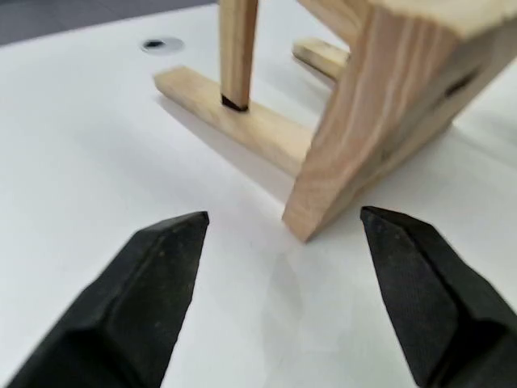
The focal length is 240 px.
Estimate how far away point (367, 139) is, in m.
0.100
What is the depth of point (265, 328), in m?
0.136
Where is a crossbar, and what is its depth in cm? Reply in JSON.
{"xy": [237, 49], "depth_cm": 18.5}
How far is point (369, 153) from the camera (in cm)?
10.4
